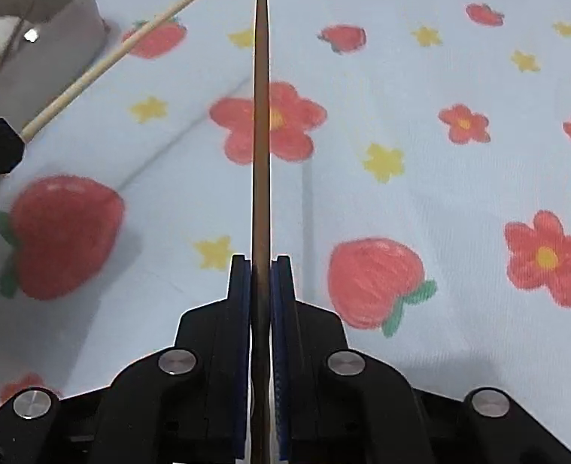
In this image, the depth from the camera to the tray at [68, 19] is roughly 26 centimeters.
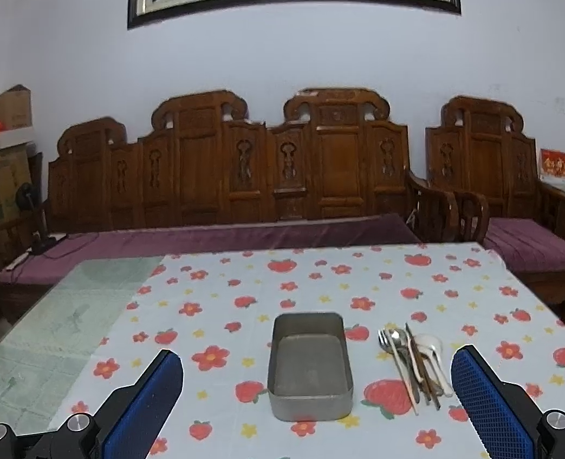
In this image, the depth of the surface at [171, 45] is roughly 154 centimeters.
